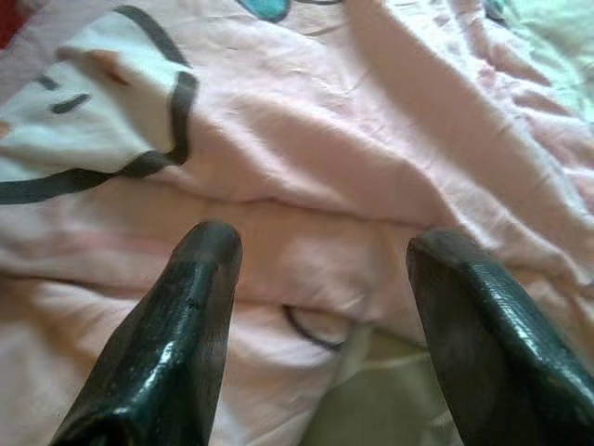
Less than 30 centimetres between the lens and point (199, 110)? yes
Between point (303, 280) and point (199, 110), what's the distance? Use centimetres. 9.4 centimetres
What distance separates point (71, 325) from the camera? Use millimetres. 149 millimetres
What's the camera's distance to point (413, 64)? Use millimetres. 220 millimetres
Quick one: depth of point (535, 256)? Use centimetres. 18.0 centimetres
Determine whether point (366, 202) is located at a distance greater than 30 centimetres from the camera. no
